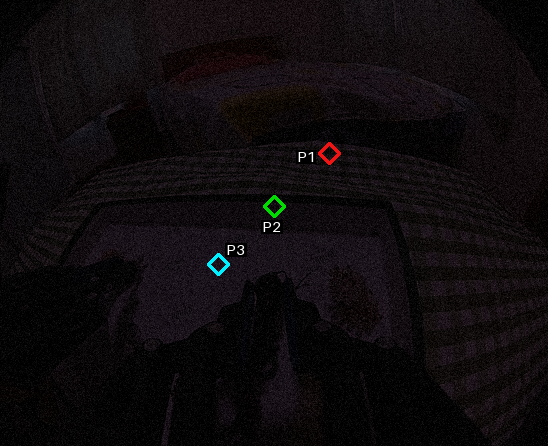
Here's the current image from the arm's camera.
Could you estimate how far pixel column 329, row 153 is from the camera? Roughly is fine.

296mm

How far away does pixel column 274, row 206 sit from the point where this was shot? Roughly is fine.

167mm

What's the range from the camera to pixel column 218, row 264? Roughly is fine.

165mm

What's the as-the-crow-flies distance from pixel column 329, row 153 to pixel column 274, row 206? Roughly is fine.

188mm

